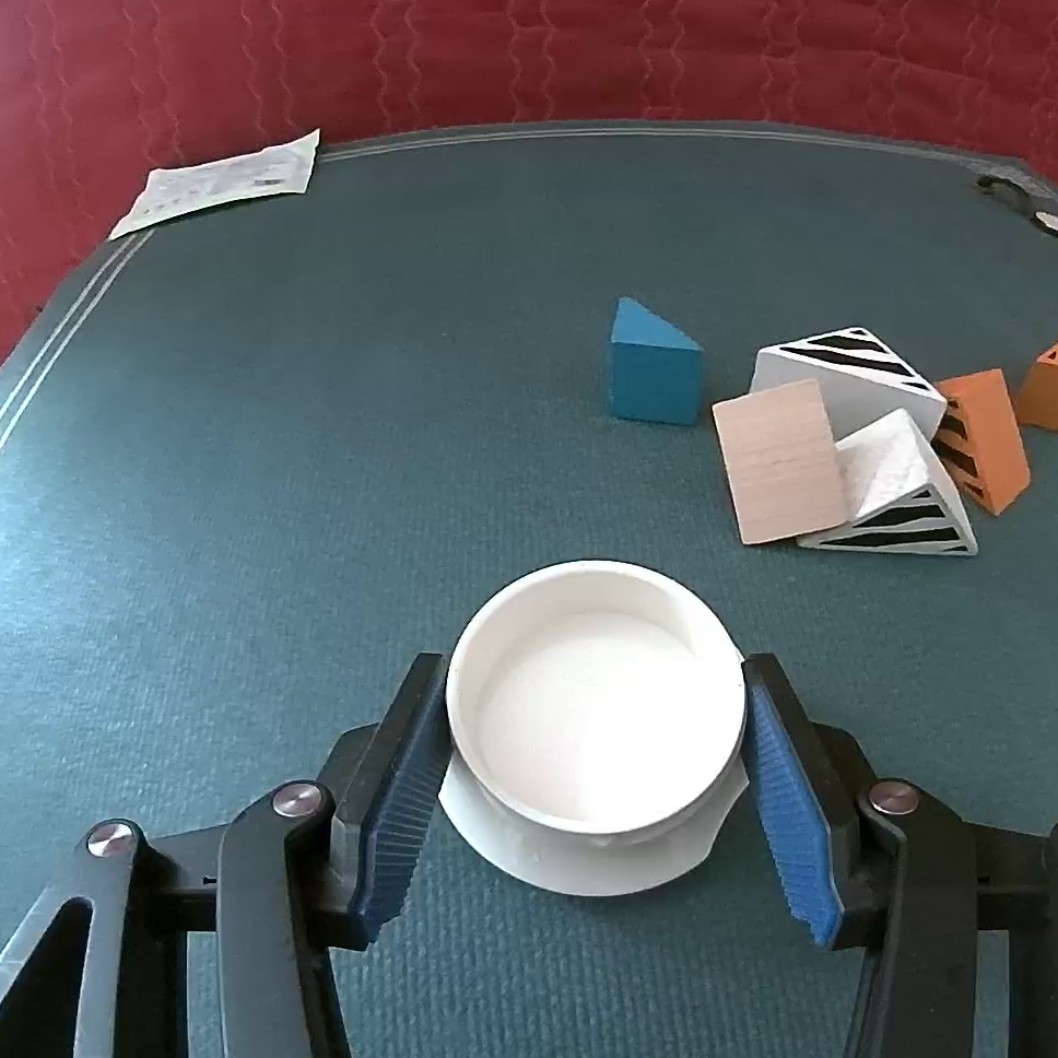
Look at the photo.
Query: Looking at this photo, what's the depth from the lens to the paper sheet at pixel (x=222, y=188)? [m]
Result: 0.358
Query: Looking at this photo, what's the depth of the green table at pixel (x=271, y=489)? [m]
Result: 0.186
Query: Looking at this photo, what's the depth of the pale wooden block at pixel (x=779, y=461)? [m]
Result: 0.170
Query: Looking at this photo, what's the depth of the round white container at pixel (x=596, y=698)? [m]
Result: 0.109
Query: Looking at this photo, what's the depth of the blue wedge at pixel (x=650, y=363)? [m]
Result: 0.192
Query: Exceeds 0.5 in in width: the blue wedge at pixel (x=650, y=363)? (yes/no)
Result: yes
